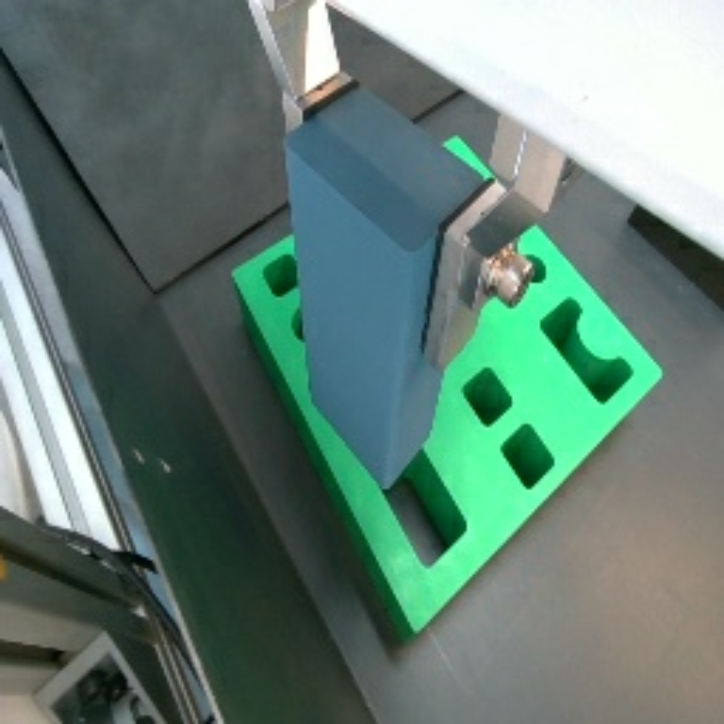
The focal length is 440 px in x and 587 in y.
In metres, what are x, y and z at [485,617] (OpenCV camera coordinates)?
(0.088, 0.127, 0.294)

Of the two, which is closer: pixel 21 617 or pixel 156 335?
pixel 21 617

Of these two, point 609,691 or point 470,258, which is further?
point 609,691

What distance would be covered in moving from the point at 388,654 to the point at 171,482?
164 mm

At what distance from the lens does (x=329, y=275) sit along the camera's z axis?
5.73 inches

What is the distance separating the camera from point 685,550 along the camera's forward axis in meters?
0.315

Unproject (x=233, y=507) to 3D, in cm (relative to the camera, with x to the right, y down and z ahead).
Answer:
(-7.2, 6.4, 26.6)

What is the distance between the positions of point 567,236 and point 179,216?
366 mm

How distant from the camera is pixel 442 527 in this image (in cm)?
30.6

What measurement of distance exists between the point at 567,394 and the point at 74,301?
0.992ft

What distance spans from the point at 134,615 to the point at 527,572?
266mm

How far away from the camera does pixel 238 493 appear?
288 mm

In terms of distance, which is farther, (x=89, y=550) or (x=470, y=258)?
(x=89, y=550)

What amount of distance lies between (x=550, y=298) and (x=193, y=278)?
0.986 feet

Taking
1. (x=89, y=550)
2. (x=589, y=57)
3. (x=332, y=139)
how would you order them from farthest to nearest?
(x=89, y=550), (x=332, y=139), (x=589, y=57)

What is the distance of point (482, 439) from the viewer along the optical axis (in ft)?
0.952

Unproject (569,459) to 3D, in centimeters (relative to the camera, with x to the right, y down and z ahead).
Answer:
(14.1, 4.6, 28.7)

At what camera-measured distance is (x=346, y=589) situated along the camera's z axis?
29.8 centimetres

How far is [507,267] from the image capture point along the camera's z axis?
0.365 feet

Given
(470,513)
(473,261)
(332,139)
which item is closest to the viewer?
(473,261)

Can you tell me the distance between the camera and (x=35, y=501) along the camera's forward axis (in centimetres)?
33.4

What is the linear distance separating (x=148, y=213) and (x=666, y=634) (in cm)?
45.5

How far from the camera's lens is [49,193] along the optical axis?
0.273m
